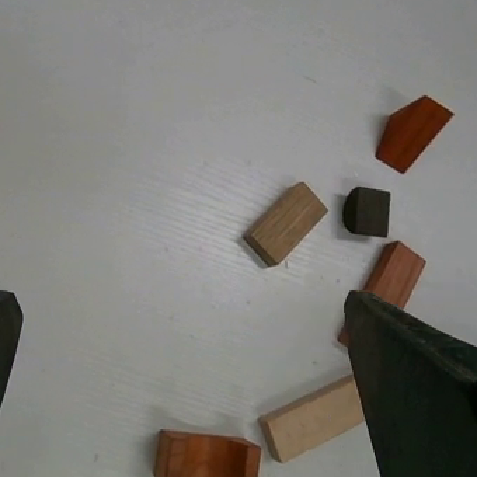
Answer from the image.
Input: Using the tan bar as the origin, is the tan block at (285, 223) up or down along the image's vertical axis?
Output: up
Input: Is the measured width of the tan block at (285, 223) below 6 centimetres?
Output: Yes.
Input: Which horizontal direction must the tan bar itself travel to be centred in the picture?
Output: left
